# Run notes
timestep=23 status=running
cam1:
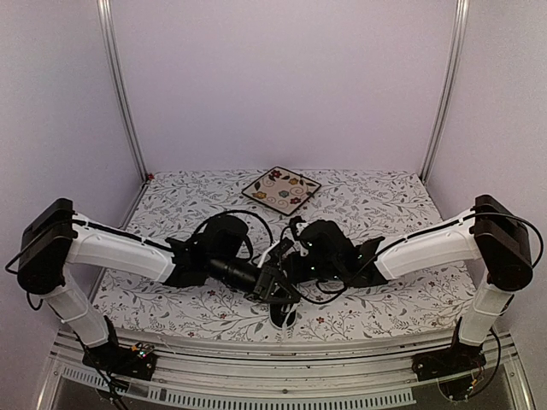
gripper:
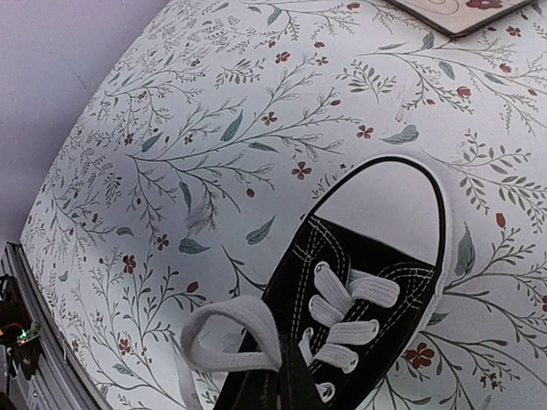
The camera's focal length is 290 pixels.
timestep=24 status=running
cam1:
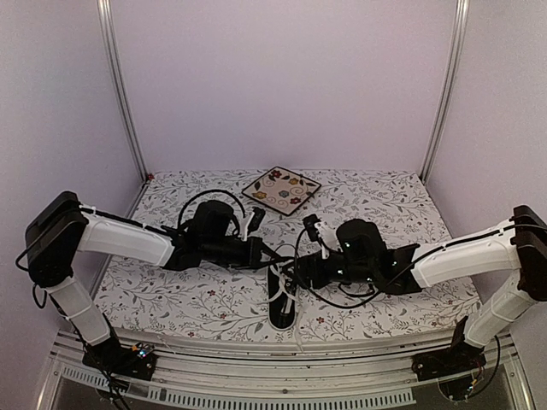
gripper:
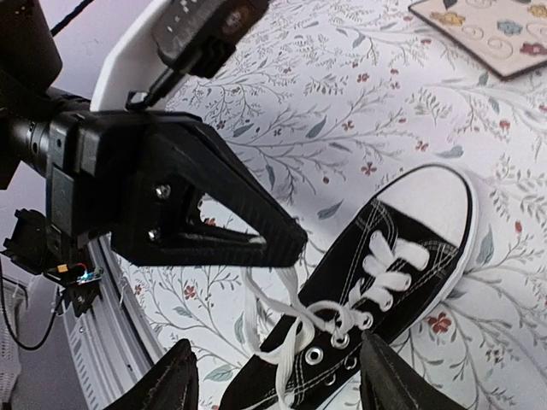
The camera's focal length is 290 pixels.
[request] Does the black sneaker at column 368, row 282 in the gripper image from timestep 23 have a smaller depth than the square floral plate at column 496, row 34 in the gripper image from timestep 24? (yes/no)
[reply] yes
